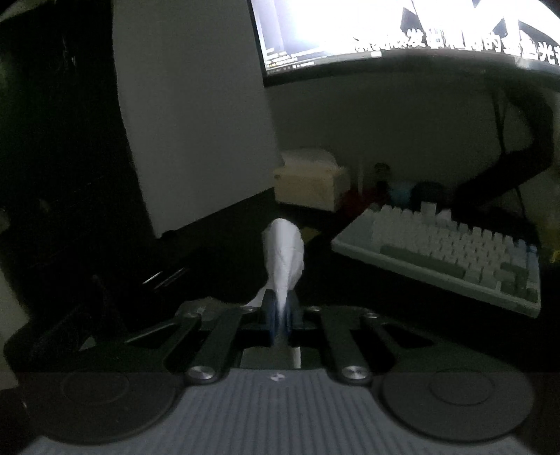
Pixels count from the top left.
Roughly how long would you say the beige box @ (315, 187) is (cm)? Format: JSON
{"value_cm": 15.6}
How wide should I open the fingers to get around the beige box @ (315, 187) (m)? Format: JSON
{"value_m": 0.082}
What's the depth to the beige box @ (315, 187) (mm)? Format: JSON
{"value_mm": 492}
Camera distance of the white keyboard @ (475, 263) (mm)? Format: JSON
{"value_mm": 254}
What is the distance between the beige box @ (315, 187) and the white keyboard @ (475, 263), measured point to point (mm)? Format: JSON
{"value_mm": 319}
